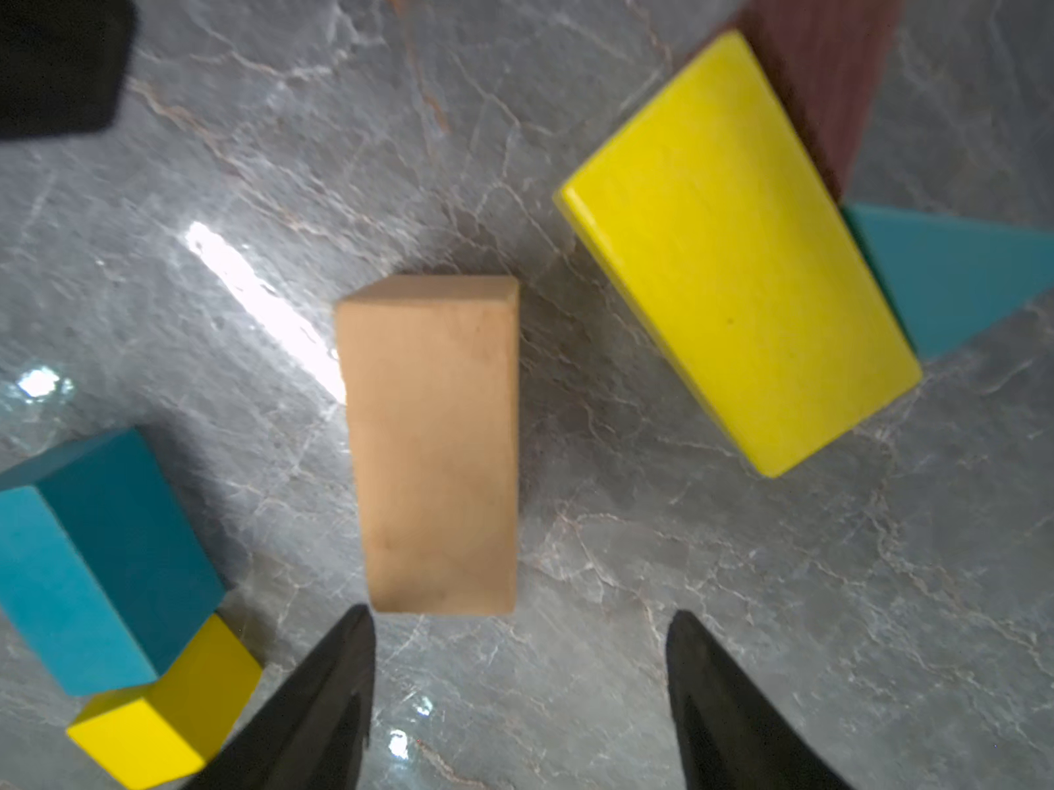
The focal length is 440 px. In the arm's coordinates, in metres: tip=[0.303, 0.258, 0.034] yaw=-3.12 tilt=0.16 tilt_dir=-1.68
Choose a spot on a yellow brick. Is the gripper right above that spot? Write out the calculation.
Yellow brick: at (700, 209)
Going straight down, the gripper lands at: (512, 555)
Offset right in the picture ≈ 0.026 m
Offset up in the picture ≈ 0.080 m
Picture right, in the arm's axes = (cos(yaw), sin(yaw)) = (cos(-3.12), sin(-3.12)) = (-1.000, -0.022)
Picture up, in the arm's axes = (-sin(yaw), cos(yaw)) = (0.022, -1.000)
Move = offset right × picture right + offset up × picture up = 0.026 × (-1.000, -0.022) + 0.080 × (0.022, -1.000) = (-0.024, -0.081) m
Goal = tip + move = (0.303, 0.258) + (-0.024, -0.081) = (0.279, 0.177) m
Length of the move = √((-0.024)² + (-0.081)²) = 0.084 m
Lined up (within 0.02 m)? 0.084 ≥ 0.02, so no
